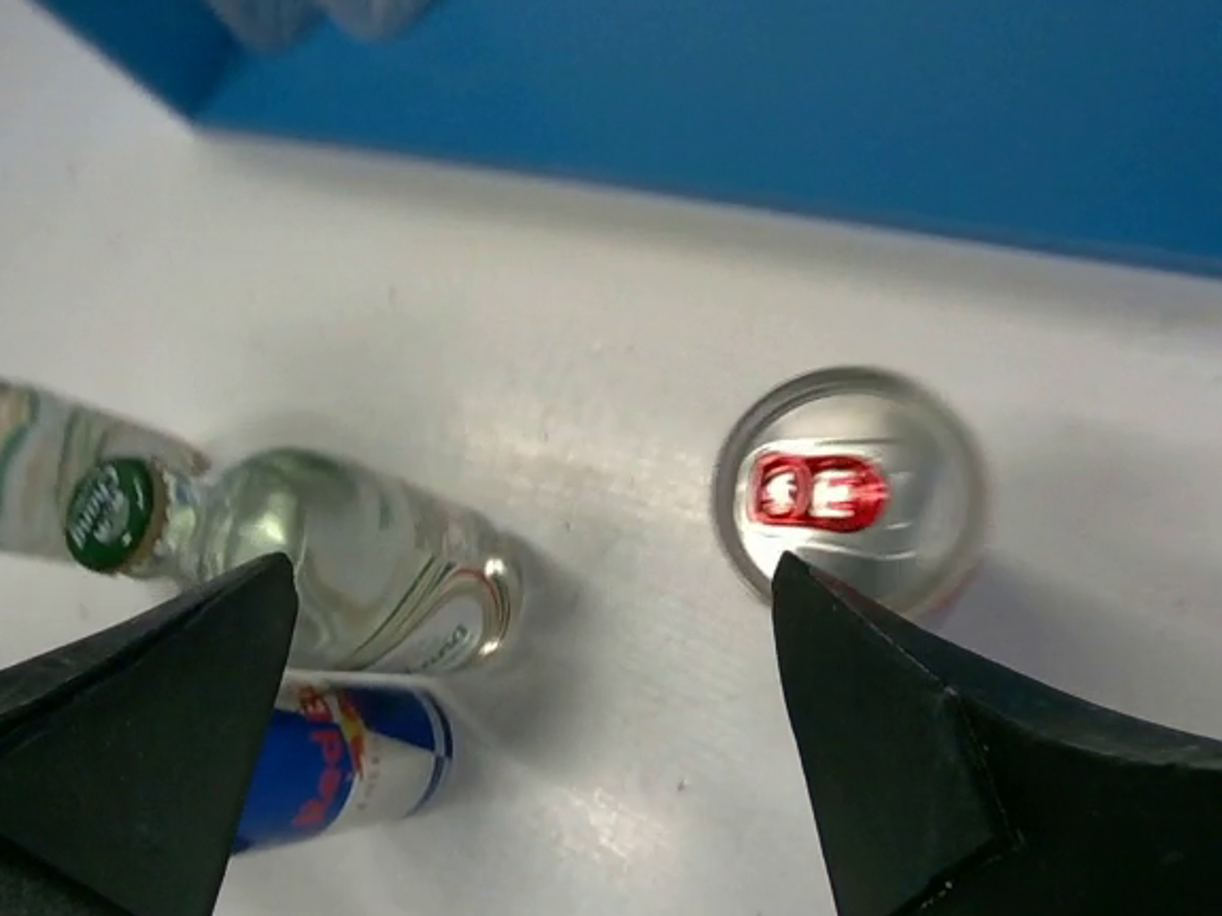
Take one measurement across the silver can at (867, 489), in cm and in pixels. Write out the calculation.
Real size ~ 4.9 cm
Endpoints: (717, 470), (987, 505)
Size in the image = sqrt((987 - 717)**2 + (505 - 470)**2) = 272 px
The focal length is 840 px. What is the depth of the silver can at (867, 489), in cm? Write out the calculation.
Depth = focal length * real size / size in the image = 840 * 4.9 / 272 = 15.1 cm
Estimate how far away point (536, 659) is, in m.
0.32
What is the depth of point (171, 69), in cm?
44.1
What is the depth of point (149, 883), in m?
0.10
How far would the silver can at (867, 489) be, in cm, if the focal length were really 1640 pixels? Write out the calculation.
Depth = focal length * real size / size in the image = 1640 * 4.9 / 272 = 29.5 cm
